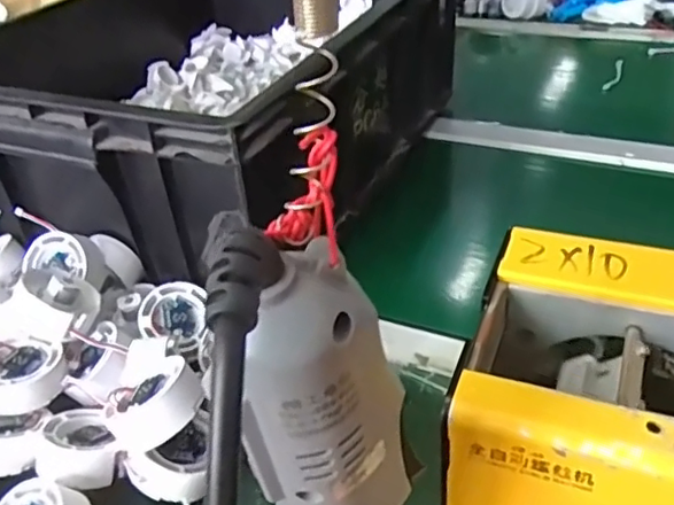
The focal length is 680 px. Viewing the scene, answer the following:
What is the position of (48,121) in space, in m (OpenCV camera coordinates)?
(-0.199, -0.091, 0.474)

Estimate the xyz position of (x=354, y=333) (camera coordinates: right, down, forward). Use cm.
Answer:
(0.4, 1.8, 15.0)

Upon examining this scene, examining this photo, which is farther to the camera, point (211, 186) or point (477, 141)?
point (477, 141)

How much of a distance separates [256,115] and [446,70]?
16.74 inches

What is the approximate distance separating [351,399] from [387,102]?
53.0 centimetres

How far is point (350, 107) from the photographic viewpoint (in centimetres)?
58.1

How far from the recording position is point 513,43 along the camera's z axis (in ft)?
3.431

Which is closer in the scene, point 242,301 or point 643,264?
point 242,301

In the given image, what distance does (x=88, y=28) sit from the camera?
782mm

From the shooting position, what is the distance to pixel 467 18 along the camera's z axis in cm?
105.8

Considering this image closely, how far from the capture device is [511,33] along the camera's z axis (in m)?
1.039

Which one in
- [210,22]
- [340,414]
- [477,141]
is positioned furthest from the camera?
[210,22]

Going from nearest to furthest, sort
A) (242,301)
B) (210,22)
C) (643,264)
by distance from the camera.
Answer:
(242,301), (643,264), (210,22)

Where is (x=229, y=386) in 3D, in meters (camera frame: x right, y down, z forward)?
(-0.018, 0.022, 0.113)

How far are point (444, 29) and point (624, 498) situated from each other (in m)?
0.611

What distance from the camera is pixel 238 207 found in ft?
1.515

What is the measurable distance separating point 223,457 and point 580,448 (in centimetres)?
16.5

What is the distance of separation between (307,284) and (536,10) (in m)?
0.987

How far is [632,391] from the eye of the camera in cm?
27.3

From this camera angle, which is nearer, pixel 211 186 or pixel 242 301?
pixel 242 301

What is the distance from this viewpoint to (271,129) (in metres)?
0.457

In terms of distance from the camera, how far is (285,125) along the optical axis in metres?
0.470

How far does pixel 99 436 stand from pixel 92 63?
0.538 metres
